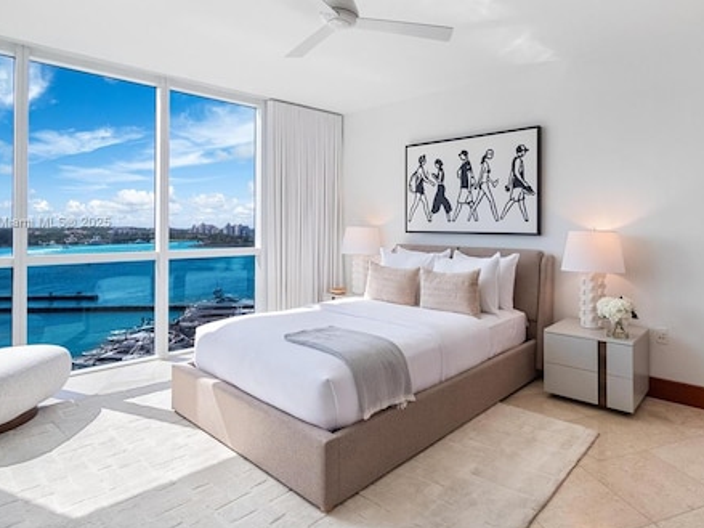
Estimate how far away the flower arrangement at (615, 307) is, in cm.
300.6
